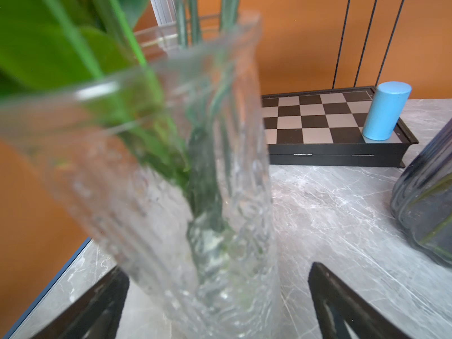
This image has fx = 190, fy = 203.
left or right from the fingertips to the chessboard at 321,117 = right
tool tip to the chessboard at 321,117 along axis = 23.2 cm
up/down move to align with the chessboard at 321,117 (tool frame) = up: 1.9 cm
